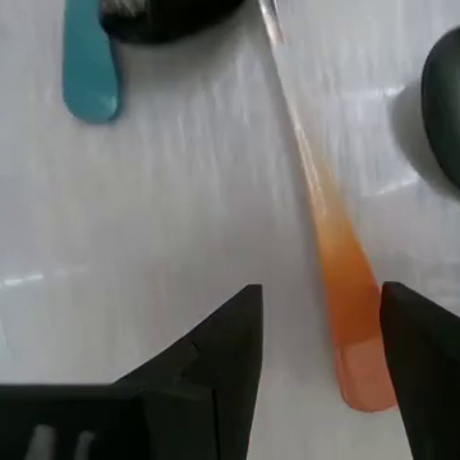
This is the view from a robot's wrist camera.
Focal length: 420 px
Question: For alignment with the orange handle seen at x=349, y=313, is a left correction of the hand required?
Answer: No

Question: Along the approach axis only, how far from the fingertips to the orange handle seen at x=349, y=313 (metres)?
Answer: 0.011 metres

